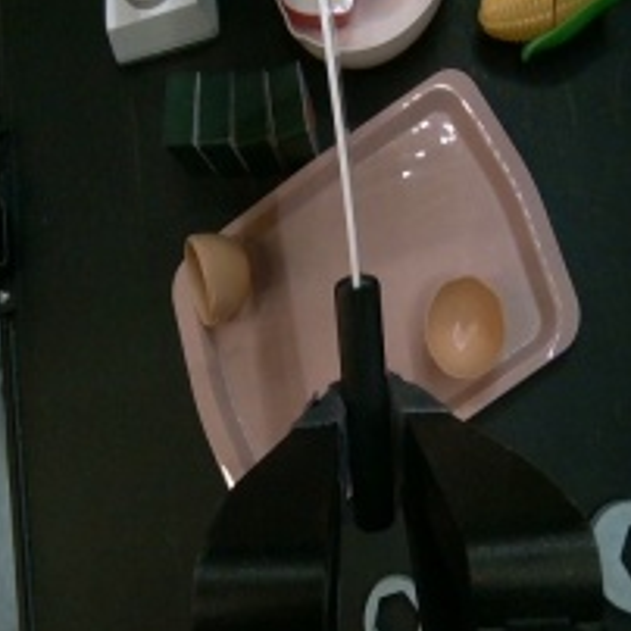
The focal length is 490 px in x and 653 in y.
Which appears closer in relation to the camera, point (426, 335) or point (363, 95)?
point (426, 335)

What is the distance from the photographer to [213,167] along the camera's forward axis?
1.100ft

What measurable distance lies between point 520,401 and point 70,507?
0.958 feet

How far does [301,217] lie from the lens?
12.81 inches

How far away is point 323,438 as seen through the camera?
106 mm

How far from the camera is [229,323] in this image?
324 millimetres

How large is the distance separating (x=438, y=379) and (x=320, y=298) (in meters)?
0.08

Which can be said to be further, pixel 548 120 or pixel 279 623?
pixel 548 120

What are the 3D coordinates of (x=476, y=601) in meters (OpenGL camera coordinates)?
(0.023, -0.031, -0.068)

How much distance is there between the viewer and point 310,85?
34.2cm

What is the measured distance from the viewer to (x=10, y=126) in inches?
15.93

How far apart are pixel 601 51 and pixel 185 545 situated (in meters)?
0.35

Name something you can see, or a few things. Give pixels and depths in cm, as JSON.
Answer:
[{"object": "pink tray", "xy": [410, 260], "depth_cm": 30.2}]

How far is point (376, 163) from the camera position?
1.049ft

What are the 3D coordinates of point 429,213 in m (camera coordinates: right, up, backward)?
(0.071, 0.047, -0.305)

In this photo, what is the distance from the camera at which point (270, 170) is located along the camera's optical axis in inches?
13.02

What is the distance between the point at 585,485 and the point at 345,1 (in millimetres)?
260
